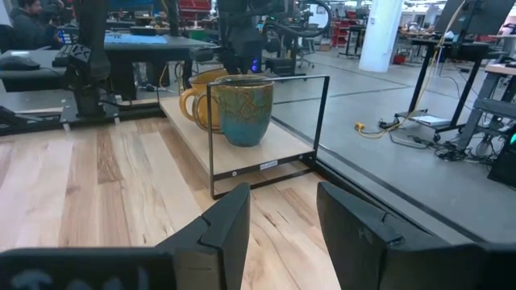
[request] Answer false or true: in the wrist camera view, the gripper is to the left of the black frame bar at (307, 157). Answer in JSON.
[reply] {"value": "true"}
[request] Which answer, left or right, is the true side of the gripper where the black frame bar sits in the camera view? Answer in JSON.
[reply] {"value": "right"}
